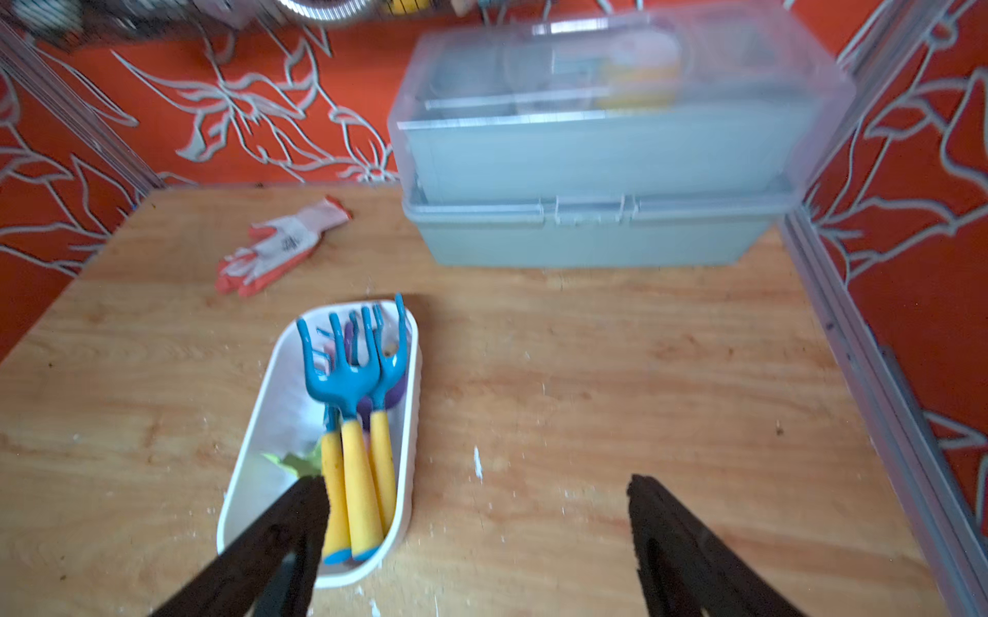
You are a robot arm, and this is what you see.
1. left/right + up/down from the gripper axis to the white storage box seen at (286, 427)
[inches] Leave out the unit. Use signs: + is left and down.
[8.7, 7.7]
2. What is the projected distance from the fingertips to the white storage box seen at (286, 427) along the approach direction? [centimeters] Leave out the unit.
21.9
